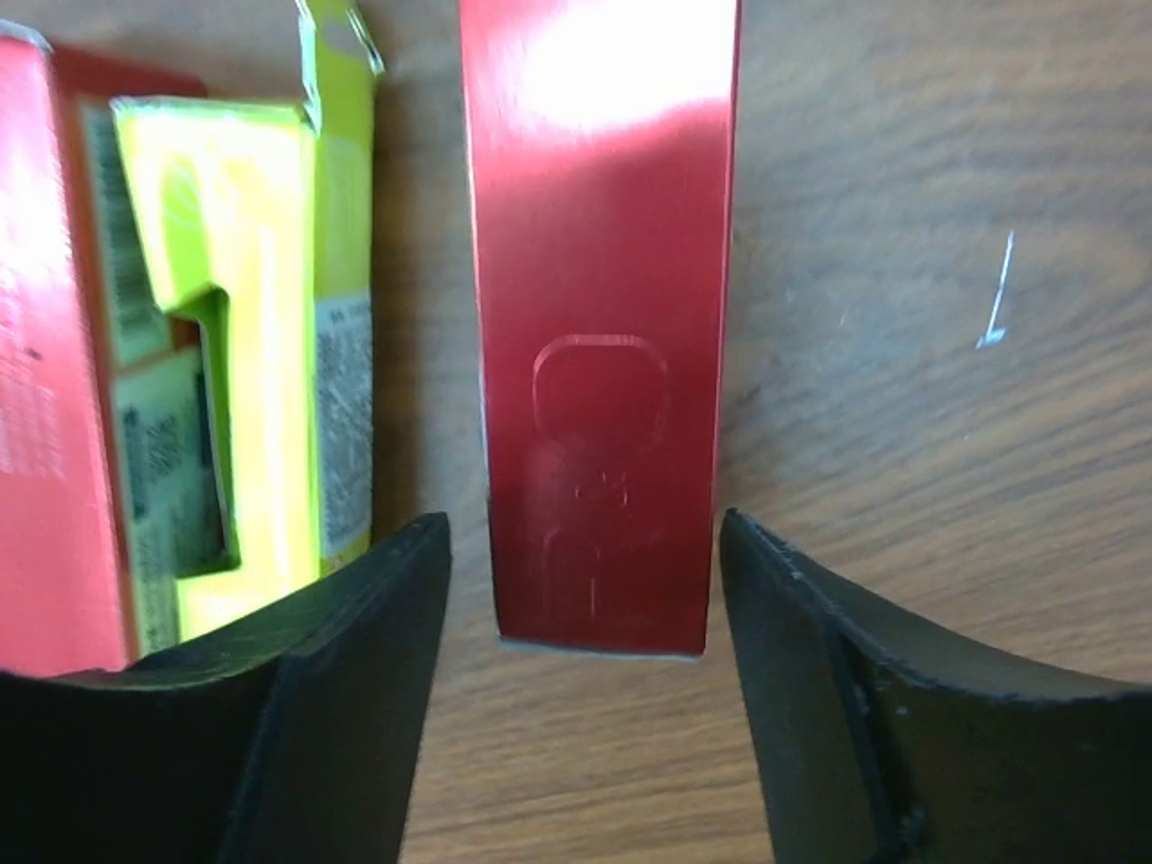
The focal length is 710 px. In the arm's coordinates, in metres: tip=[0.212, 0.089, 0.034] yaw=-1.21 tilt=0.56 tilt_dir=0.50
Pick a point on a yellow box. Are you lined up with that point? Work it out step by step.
Yellow box: pixel (249, 189)
Where the gripper would land: (583, 528)
Error right in the image ≈ -0.057 m
Error up in the image ≈ 0.067 m
Image right, in the arm's axes = (cos(yaw), sin(yaw)) = (cos(-1.21), sin(-1.21)) = (0.353, -0.936)
Image up, in the arm's axes = (-sin(yaw), cos(yaw)) = (0.936, 0.353)
Move = error right · image right + error up · image up = -0.057 · (0.353, -0.936) + 0.067 · (0.936, 0.353) = (0.043, 0.077) m
Target = tip + move = (0.212, 0.089) + (0.043, 0.077) = (0.255, 0.166) m
Length of the move = √(0.043² + 0.077²) = 0.088 m
Lined up (within 0.02 m)? 0.088 ≥ 0.02, so no
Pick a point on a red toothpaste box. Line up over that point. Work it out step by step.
Red toothpaste box: pixel (598, 99)
Where the gripper would land: (583, 528)
Error right in the image ≈ 0.005 m
Error up in the image ≈ 0.078 m
Image right, in the arm's axes = (cos(yaw), sin(yaw)) = (cos(-1.21), sin(-1.21)) = (0.353, -0.936)
Image up, in the arm's axes = (-sin(yaw), cos(yaw)) = (0.936, 0.353)
Move = error right · image right + error up · image up = 0.005 · (0.353, -0.936) + 0.078 · (0.936, 0.353) = (0.075, 0.023) m
Target = tip + move = (0.212, 0.089) + (0.075, 0.023) = (0.287, 0.112) m
Length of the move = √(0.075² + 0.023²) = 0.078 m
Already lined up (within 0.02 m)? 0.078 ≥ 0.02, so no
